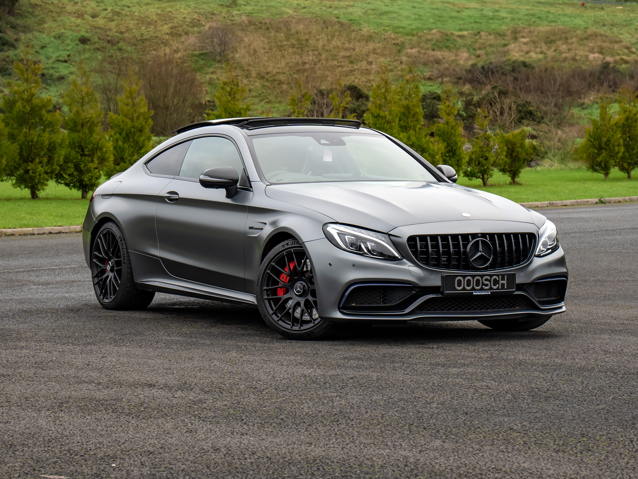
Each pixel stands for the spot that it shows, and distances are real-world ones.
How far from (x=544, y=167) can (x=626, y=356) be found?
38007 mm

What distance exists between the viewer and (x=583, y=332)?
662 centimetres

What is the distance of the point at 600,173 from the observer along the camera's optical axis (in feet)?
121

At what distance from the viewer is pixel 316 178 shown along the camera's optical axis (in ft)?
22.8

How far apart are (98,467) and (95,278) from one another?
505 centimetres

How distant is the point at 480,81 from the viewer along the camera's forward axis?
7994cm

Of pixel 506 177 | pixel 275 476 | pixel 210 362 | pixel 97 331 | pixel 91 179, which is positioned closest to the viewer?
pixel 275 476

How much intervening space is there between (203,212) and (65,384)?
248 centimetres

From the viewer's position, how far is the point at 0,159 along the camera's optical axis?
26125 mm

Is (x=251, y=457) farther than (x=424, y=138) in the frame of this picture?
No

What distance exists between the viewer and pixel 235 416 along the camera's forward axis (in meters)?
4.24

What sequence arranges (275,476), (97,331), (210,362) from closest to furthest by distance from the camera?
1. (275,476)
2. (210,362)
3. (97,331)

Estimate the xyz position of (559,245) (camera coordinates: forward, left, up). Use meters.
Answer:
(6.59, -1.84, -0.05)

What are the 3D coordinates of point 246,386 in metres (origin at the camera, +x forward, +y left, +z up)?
(4.86, 0.41, -0.83)

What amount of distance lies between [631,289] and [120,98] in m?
23.0

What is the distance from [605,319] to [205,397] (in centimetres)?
401

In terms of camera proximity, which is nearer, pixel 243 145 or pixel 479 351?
pixel 479 351

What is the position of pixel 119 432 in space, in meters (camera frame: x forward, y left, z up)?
(4.02, 0.93, -0.90)

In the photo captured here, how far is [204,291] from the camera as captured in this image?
7191 mm

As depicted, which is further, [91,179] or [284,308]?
[91,179]

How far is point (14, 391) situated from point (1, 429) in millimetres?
787

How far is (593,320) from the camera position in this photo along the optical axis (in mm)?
7180

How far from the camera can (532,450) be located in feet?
12.0
